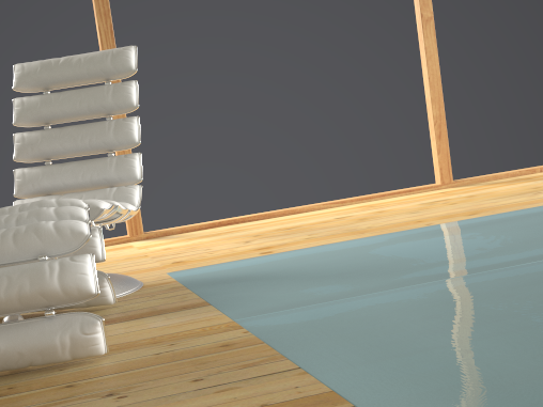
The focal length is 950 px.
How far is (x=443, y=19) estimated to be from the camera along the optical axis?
5.65 meters

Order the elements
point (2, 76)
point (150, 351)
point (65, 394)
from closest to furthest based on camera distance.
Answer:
1. point (65, 394)
2. point (150, 351)
3. point (2, 76)

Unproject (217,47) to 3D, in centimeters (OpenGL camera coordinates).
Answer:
(-30, 87, -526)

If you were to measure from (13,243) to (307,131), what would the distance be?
9.87ft

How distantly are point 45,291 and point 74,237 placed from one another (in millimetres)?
197

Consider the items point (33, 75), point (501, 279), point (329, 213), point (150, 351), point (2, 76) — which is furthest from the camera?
point (329, 213)

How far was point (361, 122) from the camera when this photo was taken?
5.53 metres

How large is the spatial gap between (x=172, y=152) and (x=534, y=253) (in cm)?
242

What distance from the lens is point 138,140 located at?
3.89 metres

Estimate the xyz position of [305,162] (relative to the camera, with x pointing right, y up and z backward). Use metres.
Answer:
(0.19, 0.23, -5.45)

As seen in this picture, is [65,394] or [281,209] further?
[281,209]

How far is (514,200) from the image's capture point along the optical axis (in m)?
4.78

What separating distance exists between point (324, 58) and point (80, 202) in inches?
108

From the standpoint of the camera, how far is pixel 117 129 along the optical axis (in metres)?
3.89

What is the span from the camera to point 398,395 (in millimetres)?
2002

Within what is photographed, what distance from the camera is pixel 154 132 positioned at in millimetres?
5180

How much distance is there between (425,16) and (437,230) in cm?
189

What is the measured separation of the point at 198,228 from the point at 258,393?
10.4ft

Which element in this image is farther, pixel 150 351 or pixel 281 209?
pixel 281 209

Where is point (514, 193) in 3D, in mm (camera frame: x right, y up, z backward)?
(1266, 51, -5027)

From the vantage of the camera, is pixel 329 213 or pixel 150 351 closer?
pixel 150 351

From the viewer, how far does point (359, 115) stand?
5.53 metres

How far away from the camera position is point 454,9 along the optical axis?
18.6ft
